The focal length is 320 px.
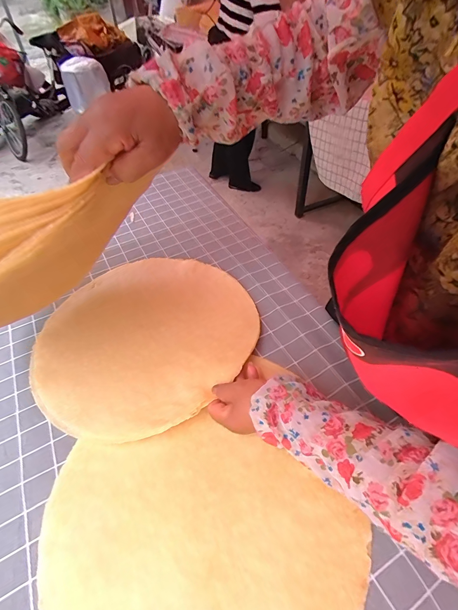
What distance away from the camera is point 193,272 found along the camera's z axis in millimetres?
641

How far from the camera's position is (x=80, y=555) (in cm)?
34.1

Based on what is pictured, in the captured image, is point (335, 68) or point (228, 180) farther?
point (228, 180)

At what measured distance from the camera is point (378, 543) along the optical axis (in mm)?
339

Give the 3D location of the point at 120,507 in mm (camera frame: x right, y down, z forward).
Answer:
(-126, 235, 371)

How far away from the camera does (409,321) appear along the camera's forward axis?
206 mm

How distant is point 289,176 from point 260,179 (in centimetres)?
23.1

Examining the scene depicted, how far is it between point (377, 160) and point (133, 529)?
1.433 feet

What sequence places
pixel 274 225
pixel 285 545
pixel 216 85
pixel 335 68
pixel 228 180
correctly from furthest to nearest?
1. pixel 228 180
2. pixel 274 225
3. pixel 285 545
4. pixel 335 68
5. pixel 216 85

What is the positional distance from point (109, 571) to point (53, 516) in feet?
0.302

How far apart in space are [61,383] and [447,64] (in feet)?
1.791

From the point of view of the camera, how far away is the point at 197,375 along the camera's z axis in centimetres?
46.7

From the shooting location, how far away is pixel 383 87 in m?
0.223

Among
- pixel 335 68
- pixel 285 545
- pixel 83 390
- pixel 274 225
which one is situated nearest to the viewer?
pixel 335 68

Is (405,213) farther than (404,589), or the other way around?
(404,589)

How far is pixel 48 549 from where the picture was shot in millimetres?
346

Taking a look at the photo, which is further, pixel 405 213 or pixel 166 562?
pixel 166 562

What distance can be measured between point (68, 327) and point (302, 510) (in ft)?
1.472

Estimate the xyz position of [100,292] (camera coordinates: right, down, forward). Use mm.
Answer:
(-243, -23, 609)

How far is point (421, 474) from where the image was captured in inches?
9.63

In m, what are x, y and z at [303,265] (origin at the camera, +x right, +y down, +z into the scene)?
(0.401, -0.216, 1.735)

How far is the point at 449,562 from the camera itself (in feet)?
0.715

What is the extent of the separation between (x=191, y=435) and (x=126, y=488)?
96mm
